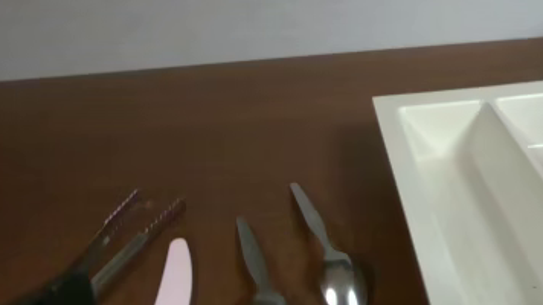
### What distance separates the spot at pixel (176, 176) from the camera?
43.8cm from the camera.

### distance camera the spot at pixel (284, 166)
It's about 42.6cm away.

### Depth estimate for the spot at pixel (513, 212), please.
32.3cm or so.

